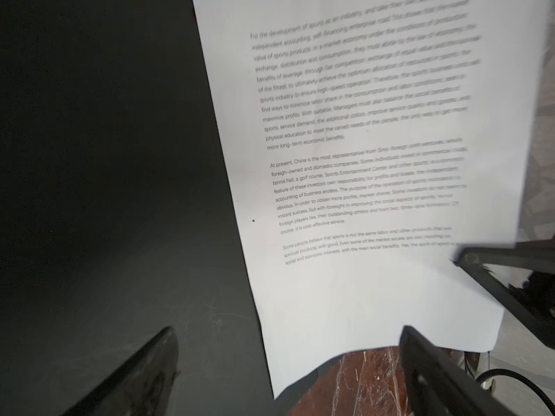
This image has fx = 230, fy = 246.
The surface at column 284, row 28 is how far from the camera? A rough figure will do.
Roughly 16 cm.

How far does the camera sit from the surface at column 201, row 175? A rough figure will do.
I'd say 16 cm.

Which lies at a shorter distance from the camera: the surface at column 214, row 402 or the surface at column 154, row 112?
The nearer one is the surface at column 154, row 112.

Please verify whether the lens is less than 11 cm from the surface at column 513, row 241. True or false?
False

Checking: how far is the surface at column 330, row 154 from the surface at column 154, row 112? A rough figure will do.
Around 12 cm.

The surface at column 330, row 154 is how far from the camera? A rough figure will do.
The depth is 18 cm.

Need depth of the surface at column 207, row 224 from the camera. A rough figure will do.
Somewhere near 16 cm.

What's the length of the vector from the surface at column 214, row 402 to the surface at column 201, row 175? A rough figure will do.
Straight line: 15 cm.

